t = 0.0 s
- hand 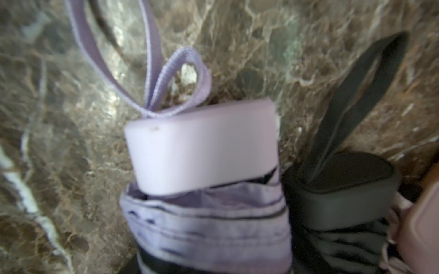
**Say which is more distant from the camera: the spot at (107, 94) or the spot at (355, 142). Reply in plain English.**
the spot at (355, 142)

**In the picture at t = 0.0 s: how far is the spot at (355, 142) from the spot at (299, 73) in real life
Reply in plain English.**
~0.063m

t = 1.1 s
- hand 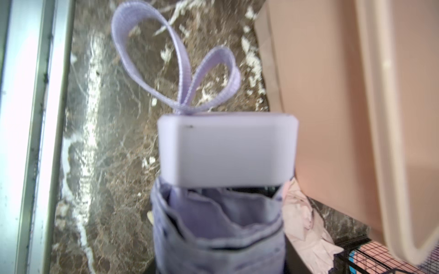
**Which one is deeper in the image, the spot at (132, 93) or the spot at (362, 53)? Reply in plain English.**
I think the spot at (132, 93).

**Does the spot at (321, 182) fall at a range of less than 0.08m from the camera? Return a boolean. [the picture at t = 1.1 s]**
False

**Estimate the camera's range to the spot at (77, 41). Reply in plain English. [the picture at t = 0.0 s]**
It's roughly 0.052m from the lens.

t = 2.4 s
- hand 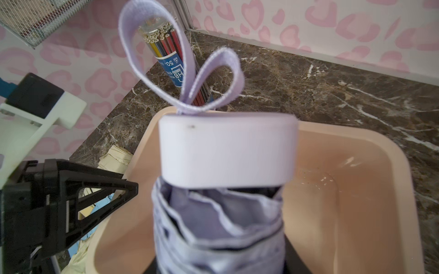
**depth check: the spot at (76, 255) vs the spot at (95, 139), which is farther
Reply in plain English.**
The spot at (95, 139) is farther.

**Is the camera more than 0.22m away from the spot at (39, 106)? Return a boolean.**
False

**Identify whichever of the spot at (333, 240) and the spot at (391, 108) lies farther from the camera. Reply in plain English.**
The spot at (391, 108) lies farther out.

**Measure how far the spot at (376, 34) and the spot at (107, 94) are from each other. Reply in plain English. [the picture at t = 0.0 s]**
About 0.121m.

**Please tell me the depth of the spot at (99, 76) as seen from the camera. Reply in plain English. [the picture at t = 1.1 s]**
It's roughly 0.161m from the lens.

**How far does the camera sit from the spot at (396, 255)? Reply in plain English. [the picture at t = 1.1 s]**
Approximately 0.123m.

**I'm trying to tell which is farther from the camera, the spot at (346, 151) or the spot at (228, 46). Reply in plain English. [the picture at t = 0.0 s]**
Farther: the spot at (346, 151)

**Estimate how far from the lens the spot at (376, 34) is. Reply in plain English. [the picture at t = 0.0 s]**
About 0.070m.

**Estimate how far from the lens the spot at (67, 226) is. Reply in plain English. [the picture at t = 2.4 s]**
I'd say 0.125m.

